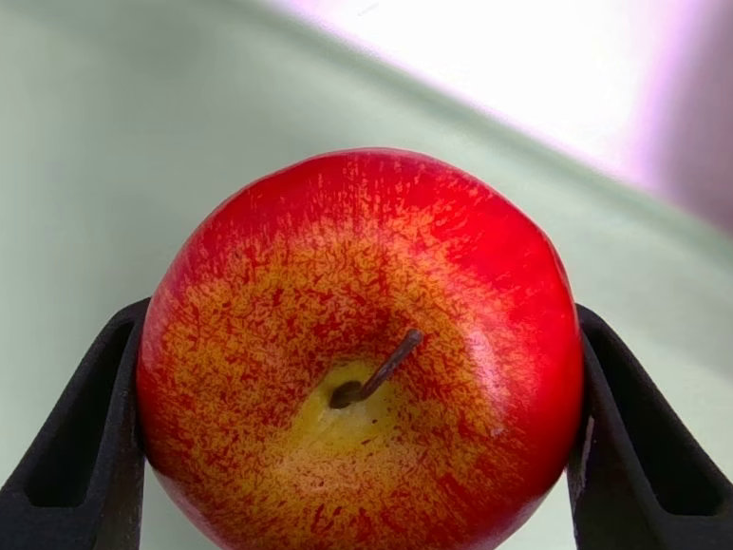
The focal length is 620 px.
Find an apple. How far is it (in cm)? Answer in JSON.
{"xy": [361, 364], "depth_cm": 8.8}
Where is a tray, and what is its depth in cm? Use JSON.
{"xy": [32, 134], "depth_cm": 22.4}
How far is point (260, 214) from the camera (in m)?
0.090
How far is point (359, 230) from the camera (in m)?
0.086
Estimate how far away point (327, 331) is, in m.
0.086
